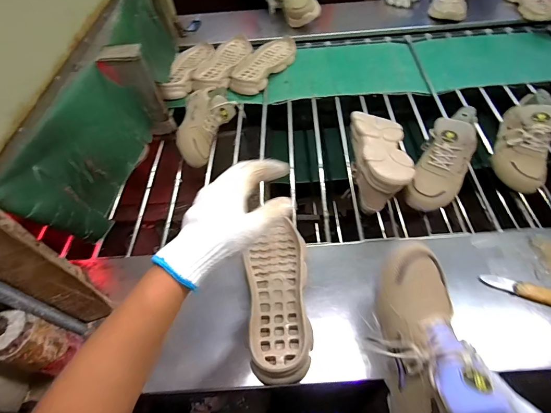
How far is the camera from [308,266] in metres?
0.589

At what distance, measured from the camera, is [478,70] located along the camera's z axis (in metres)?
0.958

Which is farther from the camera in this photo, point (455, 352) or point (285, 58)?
point (285, 58)

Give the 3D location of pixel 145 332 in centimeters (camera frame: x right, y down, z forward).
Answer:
(-12.4, 12.1, 31.4)

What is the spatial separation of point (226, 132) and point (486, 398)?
0.791m

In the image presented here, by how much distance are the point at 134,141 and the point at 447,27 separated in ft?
3.662

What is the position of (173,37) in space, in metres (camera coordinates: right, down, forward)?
(-0.348, -0.585, 1.119)

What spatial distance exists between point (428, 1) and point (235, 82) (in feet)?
2.663

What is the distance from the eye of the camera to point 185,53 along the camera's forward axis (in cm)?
109.4

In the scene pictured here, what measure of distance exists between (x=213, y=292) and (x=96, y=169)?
22.33 inches

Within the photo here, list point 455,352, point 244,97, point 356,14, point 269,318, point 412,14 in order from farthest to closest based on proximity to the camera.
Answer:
point 356,14, point 412,14, point 244,97, point 269,318, point 455,352

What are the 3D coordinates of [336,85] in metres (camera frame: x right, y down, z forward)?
(0.192, -0.377, 0.974)

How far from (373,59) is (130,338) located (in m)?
1.066

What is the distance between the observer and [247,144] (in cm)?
94.6

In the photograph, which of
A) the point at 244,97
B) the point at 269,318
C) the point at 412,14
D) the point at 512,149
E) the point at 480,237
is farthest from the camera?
the point at 412,14

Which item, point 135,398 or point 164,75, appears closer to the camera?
point 135,398

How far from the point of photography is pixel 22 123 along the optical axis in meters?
0.543

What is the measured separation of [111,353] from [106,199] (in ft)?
1.624

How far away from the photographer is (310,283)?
22.62 inches

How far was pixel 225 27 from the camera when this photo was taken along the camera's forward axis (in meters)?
1.388

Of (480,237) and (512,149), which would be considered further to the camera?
(512,149)

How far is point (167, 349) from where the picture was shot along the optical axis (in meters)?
1.019

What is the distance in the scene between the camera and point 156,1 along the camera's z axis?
1045mm
